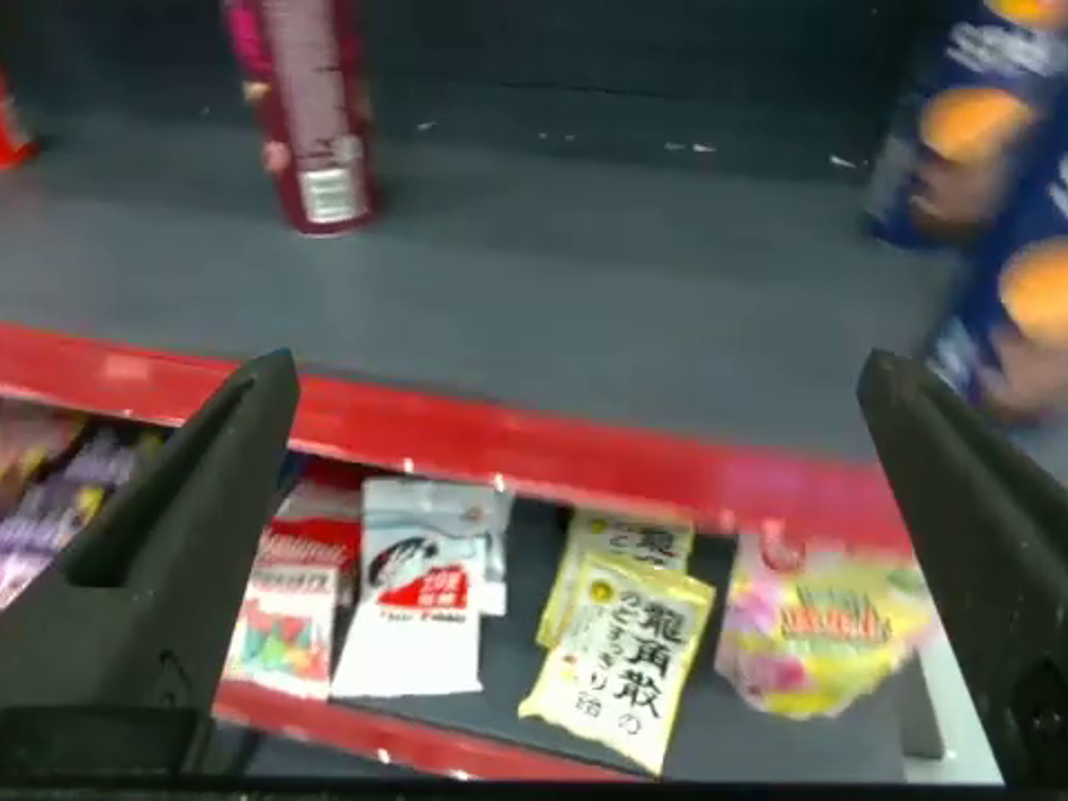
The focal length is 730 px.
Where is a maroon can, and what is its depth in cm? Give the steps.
Pixel: (294, 36)
Endpoints: (258, 121), (365, 101)
Size in pixels = sqrt((365 - 258)^2 + (121 - 101)^2) = 109 px
True size ≈ 6.2 cm
Depth = focal length * true size / size in pixels = 730 * 6.2 / 109 = 41.5 cm
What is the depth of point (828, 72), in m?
0.48
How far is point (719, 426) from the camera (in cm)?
32.8
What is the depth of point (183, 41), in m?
0.58
